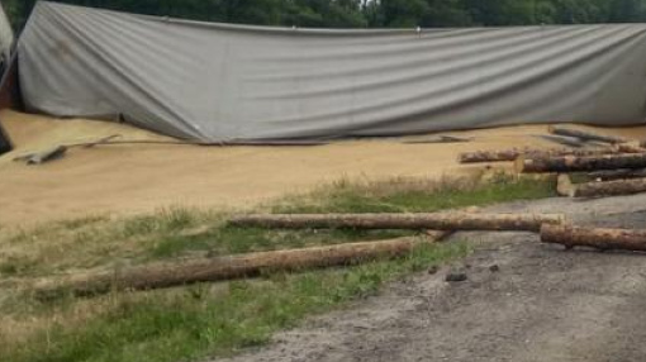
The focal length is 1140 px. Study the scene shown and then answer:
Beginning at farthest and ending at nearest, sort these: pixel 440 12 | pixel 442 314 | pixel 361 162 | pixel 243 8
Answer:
1. pixel 440 12
2. pixel 243 8
3. pixel 361 162
4. pixel 442 314

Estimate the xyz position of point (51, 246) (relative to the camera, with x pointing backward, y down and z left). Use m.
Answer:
(-13.10, 0.72, 2.96)

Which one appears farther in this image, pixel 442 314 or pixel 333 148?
pixel 333 148

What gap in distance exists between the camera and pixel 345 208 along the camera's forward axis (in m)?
14.0

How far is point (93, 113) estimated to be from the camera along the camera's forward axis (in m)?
22.9

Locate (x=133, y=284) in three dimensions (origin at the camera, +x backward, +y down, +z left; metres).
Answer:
(-10.59, 0.93, 1.68)

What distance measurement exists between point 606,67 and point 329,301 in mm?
16182

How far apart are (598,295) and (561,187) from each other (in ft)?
23.1

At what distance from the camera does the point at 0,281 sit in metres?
11.8

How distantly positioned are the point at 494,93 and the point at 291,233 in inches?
470

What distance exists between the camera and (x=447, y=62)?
23.7 meters

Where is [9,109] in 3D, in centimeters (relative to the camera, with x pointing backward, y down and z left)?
(-2287, -136, 592)

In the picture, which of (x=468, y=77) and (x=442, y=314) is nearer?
(x=442, y=314)

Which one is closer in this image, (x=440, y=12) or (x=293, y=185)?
(x=293, y=185)

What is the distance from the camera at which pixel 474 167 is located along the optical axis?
17956 millimetres

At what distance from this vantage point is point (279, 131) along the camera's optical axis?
22.7m

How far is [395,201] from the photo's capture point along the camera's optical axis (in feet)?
47.8

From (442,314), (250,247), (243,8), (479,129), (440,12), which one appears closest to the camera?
(442,314)

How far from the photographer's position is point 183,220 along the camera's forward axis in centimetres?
1381

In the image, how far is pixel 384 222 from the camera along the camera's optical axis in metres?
12.2

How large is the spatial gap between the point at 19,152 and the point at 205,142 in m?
3.43

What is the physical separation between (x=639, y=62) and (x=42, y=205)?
42.9 ft

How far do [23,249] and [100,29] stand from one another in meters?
10.8
